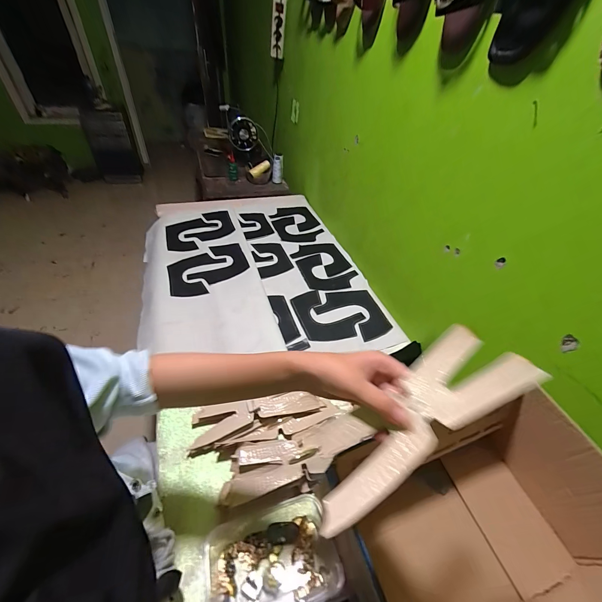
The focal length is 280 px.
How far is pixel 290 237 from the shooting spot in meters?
1.06

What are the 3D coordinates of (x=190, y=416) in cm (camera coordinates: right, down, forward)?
(-21.6, 22.5, 54.7)

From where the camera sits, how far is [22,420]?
183 mm

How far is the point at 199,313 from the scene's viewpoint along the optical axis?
2.417 feet

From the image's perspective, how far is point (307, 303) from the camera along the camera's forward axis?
0.81 meters

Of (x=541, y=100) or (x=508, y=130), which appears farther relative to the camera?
(x=508, y=130)

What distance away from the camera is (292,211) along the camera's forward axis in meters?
1.18

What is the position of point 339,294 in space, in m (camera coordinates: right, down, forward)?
(0.116, -0.020, 0.845)

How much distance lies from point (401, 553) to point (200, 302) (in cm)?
66.6

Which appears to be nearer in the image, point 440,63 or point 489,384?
point 489,384

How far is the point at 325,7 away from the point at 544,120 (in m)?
0.87

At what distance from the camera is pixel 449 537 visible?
440 millimetres

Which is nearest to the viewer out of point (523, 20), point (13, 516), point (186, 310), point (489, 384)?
point (13, 516)

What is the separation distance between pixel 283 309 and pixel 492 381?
58.3cm

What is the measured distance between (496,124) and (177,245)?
0.91 metres

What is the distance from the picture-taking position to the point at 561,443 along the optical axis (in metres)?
0.42

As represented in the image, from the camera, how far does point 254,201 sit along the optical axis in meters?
1.24

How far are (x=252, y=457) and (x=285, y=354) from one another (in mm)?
265

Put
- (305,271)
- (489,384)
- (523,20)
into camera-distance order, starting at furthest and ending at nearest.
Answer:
(305,271), (523,20), (489,384)

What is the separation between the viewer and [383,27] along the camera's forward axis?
0.65 metres

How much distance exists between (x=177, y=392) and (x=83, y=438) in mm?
110

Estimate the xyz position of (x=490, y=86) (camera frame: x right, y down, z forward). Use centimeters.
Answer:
(30.0, -34.0, 44.3)

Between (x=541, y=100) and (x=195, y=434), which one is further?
(x=195, y=434)
